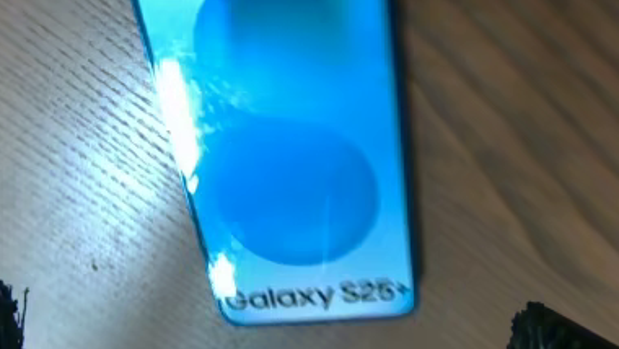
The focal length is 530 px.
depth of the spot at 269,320 About 206mm
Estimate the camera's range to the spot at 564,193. About 189mm
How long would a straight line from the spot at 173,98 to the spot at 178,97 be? About 2mm
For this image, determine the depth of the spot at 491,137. About 180mm
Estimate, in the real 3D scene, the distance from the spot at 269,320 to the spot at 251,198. About 54mm
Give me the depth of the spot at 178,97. About 166mm
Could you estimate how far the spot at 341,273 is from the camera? About 195mm
